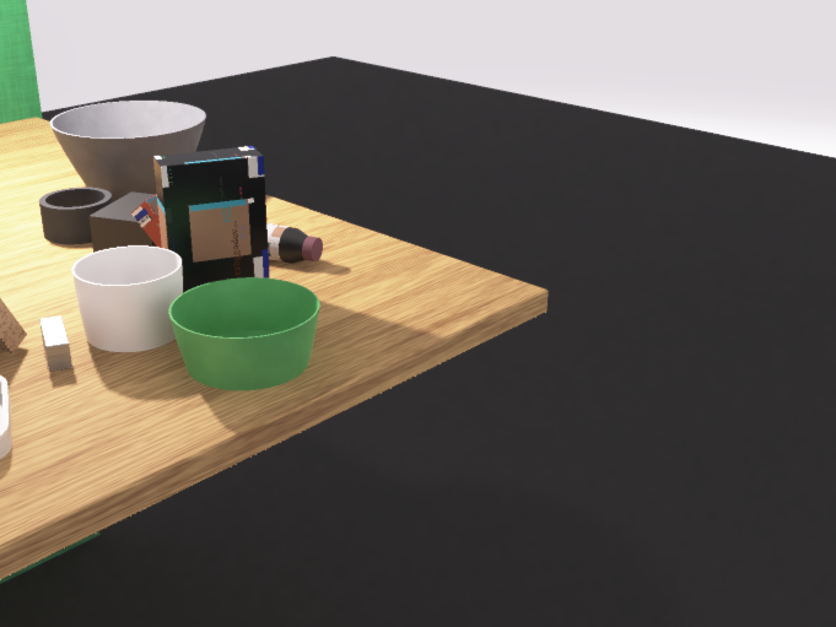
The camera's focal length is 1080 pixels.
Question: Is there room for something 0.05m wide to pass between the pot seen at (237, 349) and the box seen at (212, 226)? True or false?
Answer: true

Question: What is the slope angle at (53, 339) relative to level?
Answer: 1 deg

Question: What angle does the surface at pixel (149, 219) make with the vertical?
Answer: 0 deg

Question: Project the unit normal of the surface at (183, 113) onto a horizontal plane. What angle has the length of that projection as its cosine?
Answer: 18 deg

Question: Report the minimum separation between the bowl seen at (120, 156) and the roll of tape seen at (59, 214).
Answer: 0.03m

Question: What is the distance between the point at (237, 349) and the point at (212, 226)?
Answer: 0.23m

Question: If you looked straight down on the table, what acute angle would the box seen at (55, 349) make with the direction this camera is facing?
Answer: 23 deg

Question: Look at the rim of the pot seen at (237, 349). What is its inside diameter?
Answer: 0.14m

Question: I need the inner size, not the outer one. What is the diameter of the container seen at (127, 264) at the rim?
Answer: 0.11m

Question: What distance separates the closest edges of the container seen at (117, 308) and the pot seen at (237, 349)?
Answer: 0.02m

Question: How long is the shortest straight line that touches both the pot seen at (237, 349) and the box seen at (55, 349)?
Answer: 0.10m

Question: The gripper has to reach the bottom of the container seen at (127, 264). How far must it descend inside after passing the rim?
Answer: 0.07m

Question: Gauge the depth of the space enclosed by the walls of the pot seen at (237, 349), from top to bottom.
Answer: 0.06m

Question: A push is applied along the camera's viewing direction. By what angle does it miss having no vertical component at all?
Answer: 24 deg

